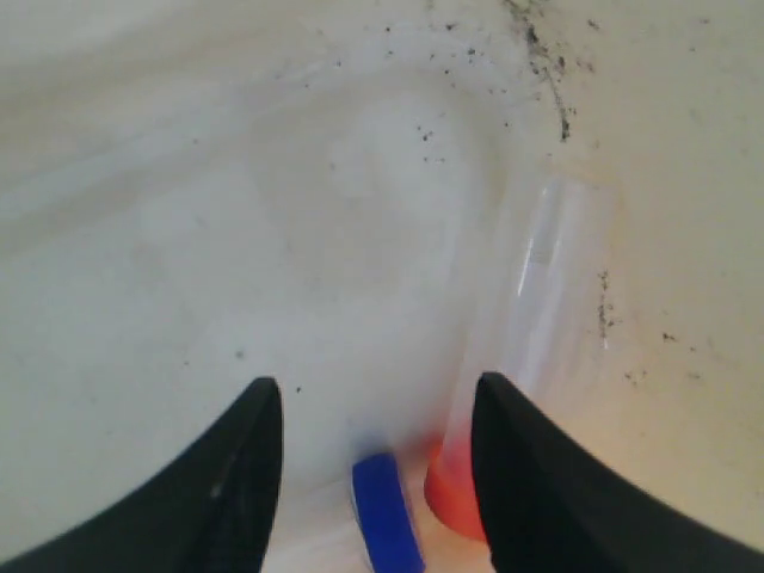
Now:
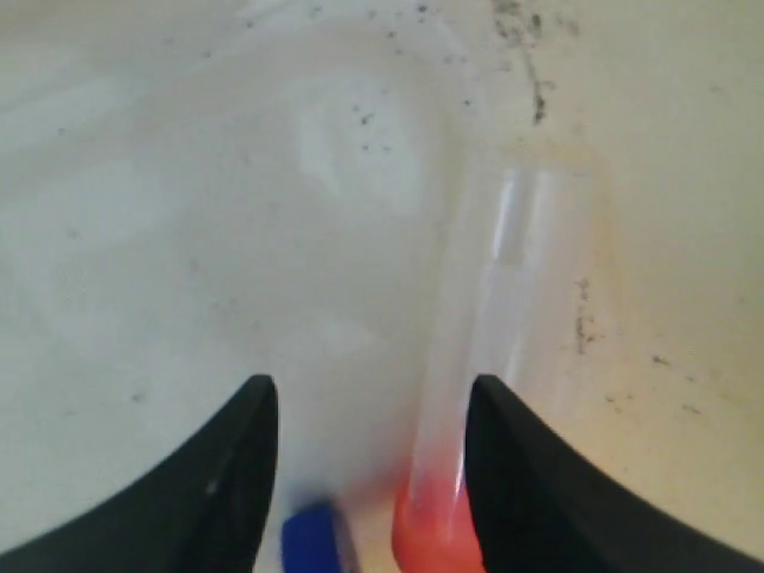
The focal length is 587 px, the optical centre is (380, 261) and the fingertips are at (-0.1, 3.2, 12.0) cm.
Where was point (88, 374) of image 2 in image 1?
[202, 332]
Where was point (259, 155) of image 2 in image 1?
[341, 164]
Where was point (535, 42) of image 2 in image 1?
[560, 77]
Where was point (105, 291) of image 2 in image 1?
[218, 266]
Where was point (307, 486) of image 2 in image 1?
[367, 436]
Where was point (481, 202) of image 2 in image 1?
[517, 205]
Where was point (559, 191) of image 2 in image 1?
[581, 200]
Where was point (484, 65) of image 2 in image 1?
[520, 94]
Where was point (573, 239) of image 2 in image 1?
[590, 239]
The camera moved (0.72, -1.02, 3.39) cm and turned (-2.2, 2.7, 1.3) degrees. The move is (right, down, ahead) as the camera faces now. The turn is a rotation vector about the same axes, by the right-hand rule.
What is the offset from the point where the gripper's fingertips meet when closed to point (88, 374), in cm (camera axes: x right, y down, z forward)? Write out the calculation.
Same point in image 1: (202, 332)
Lens distortion: small
Without the rotation = (202, 332) rotated by (2.2, -2.7, -1.3) degrees = (174, 315)
Disparity in x = 174 - 88 = 86 px
Pixels from centre = 174 - 380 = -206 px
Depth = (focal length · move right - pixels from centre · move ahead) / disparity = (587 · 0.72 - (-206) · 3.39) / 86 = (422.64 - (-698.34)) / 86 = 1120.98 / 86 = 13.0 cm
Right of the camera = (x - centre x) · depth / focal length = (88 - 380) · 13.0 / 587 = -6.5 cm
Down from the camera = (y - centre y) · depth / focal length = (374 - 261) · 13.0 / 587 = 2.5 cm
From the fingertips = (right, down, depth) - fingertips = (-6.5, 2.5, 13.0) - (-0.1, 3.2, 12.0) = (-6.4, -0.7, 1.0) cm
Between the fingers? no
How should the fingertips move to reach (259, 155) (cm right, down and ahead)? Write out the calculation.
Same point in image 1: (341, 164)
Lens distortion: small
Without the rotation = (341, 164) rotated by (2.2, -2.7, -1.3) degrees = (310, 141)
Disparity in x = 310 - 259 = 51 px
Pixels from centre = 310 - 380 = -70 px
Depth = (focal length · move right - pixels from centre · move ahead) / disparity = (587 · 0.72 - (-70) · 3.39) / 51 = (422.64 - (-237.3)) / 51 = 659.94 / 51 = 12.9 cm
Right of the camera = (x - centre x) · depth / focal length = (259 - 380) · 12.9 / 587 = -2.7 cm
Down from the camera = (y - centre y) · depth / focal length = (155 - 261) · 12.9 / 587 = -2.3 cm
From the fingertips = (right, down, depth) - fingertips = (-2.7, -2.3, 12.9) - (-0.1, 3.2, 12.0) = (-2.6, -5.5, 0.9) cm
Between the fingers? no
